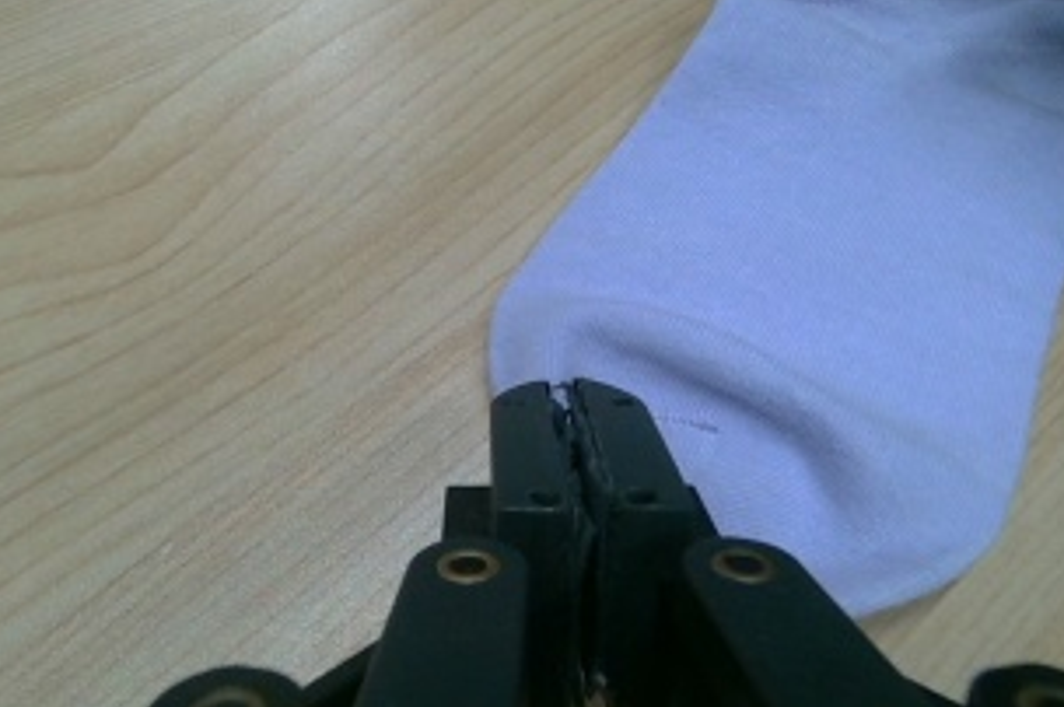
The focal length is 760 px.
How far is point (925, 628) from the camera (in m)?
0.100
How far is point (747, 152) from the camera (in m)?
0.137
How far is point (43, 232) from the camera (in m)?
0.132
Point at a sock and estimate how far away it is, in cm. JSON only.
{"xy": [796, 271], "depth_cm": 11.9}
